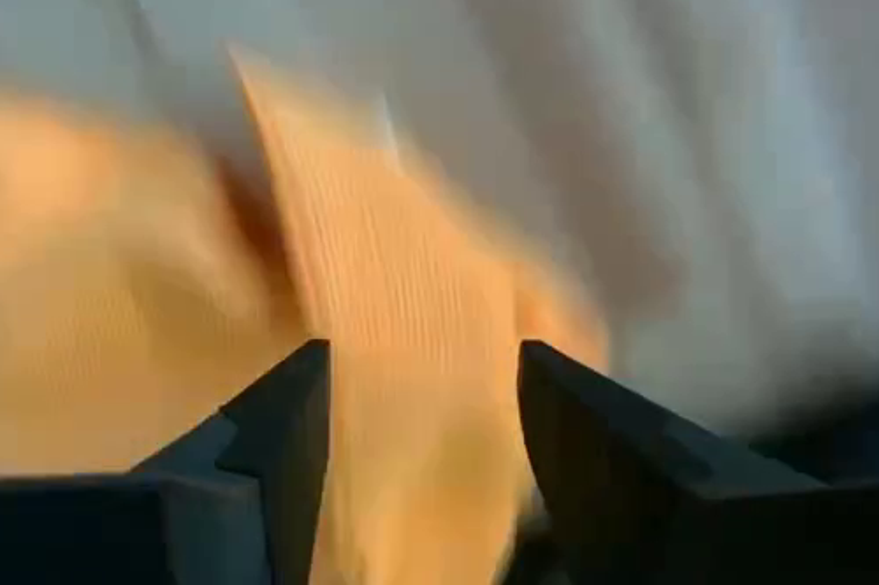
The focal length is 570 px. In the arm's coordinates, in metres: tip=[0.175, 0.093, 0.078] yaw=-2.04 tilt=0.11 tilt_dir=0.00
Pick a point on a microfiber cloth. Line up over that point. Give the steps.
Microfiber cloth: at (384, 306)
Spot straight below the gripper: (431, 296)
Offset right in the picture ≈ -0.012 m
Offset up in the picture ≈ -0.001 m
Picture right, in the arm's axes = (cos(yaw), sin(yaw)) = (cos(-2.04), sin(-2.04)) = (-0.452, -0.892)
Picture up, in the arm's axes = (-sin(yaw), cos(yaw)) = (0.892, -0.452)
Move = offset right * picture right + offset up * picture up = -0.012 * (-0.452, -0.892) + (-0.001) * (0.892, -0.452) = (0.005, 0.011) m
Goal = tip + move = (0.175, 0.093) + (0.005, 0.011) = (0.180, 0.104) m
Distance to move = sqrt(0.005^2 + 0.011^2) = 0.012 m
Lined up before the move (within 0.02 m)? 0.012 < 0.02, so yes
